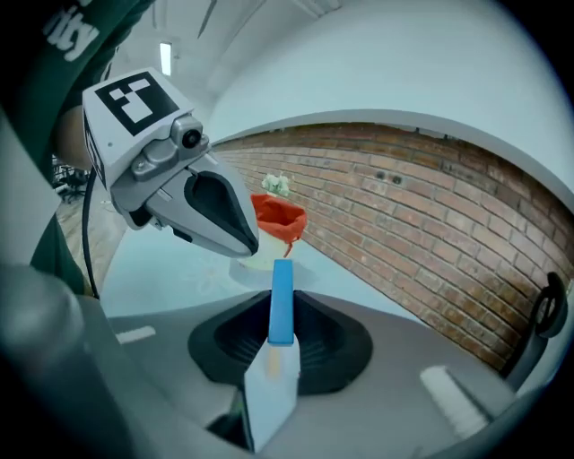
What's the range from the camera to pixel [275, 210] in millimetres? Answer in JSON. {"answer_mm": 399}
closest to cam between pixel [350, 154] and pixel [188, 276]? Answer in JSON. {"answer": "pixel [188, 276]"}
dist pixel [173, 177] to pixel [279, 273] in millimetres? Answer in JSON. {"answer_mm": 125}
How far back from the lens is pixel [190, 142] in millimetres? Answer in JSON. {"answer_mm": 91}
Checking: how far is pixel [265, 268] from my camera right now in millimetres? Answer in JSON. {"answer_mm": 302}
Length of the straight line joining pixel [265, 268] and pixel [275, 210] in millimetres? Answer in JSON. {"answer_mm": 175}
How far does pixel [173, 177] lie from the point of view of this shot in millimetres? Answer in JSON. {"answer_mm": 93}
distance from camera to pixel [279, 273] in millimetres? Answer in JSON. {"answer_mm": 114}
